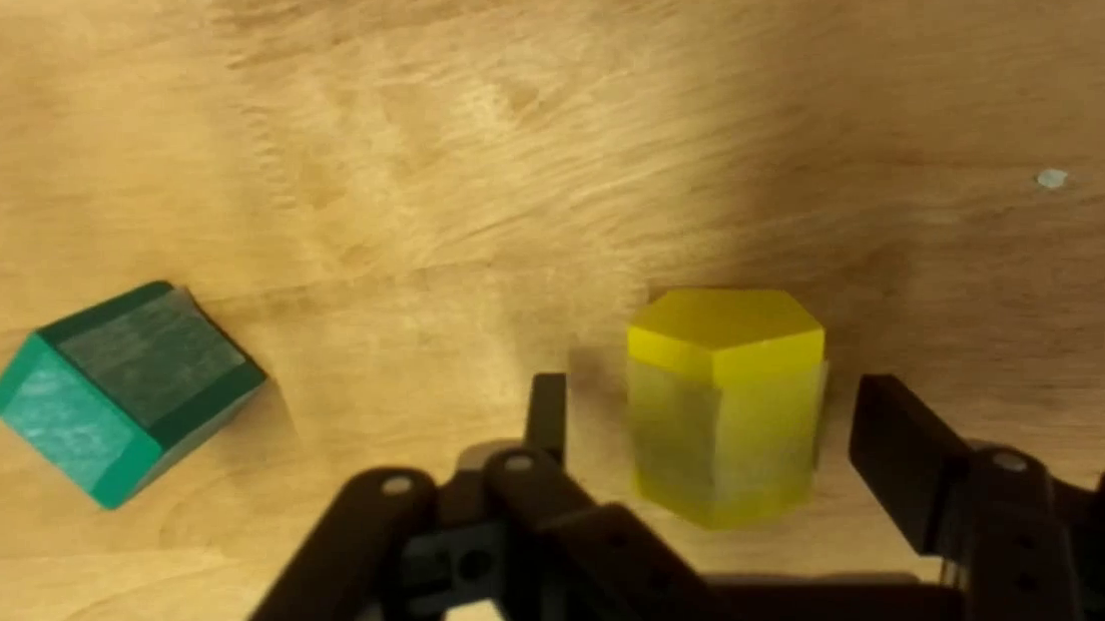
In a frame centered on the green block seen at 121,385 with image x pointing right, is the x coordinate of the yellow block seen at 727,367 negative or positive?
=> positive
An arm moving in from the image's left side grabs the first object it reaches horizontally. Which is it, the green block seen at 121,385 or the yellow block seen at 727,367?
=> the green block
